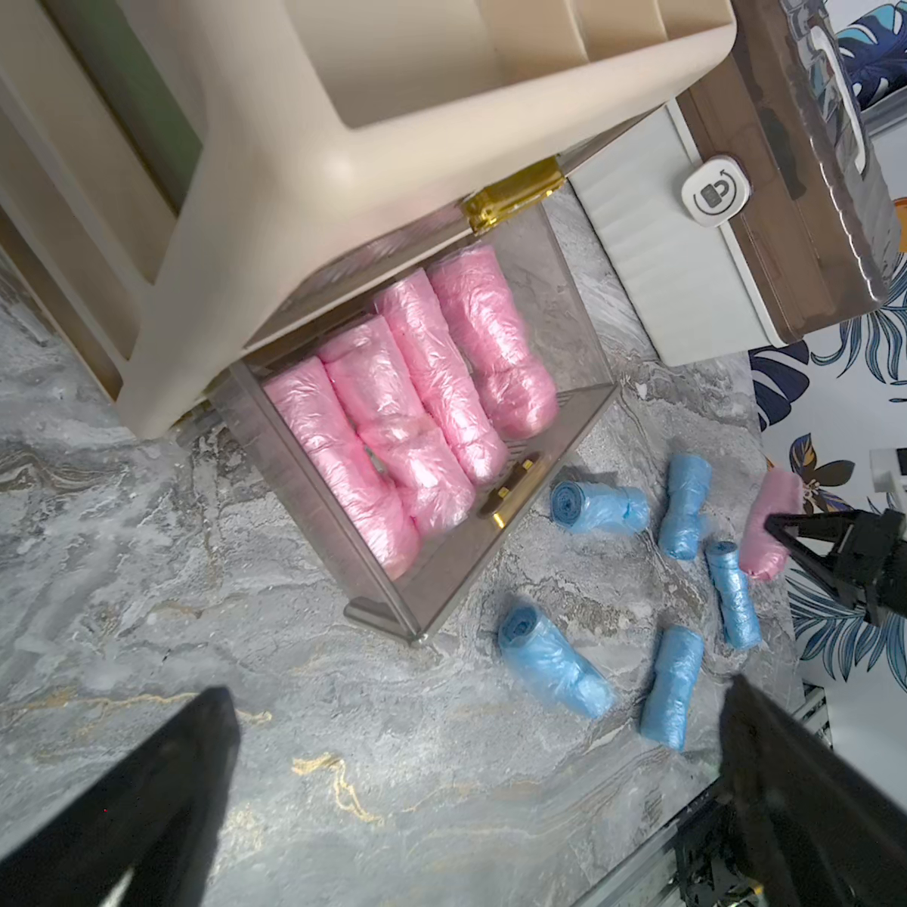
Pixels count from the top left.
Query: Planning a pinch grasp on the blue roll at (562, 678): how wide is it (mm)?
Result: 42
Query: What's the depth of the blue roll at (562, 678) in this frame (mm)?
Result: 381
Query: How long is the blue roll at (562, 678) please (mm)?
Result: 105
Query: i need the depth for the beige organizer at (204, 162)
I need it in mm.
Result: 86
Query: Estimate the true distance between the pink roll at (300, 391) and the blue roll at (562, 678). I need it in mm.
Result: 286
